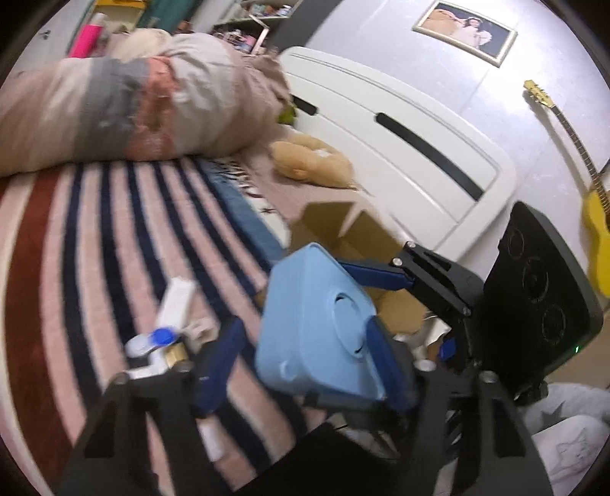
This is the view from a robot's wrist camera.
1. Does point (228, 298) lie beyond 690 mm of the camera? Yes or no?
no
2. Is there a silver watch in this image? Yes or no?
no
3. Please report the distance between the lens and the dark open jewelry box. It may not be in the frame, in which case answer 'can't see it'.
can't see it
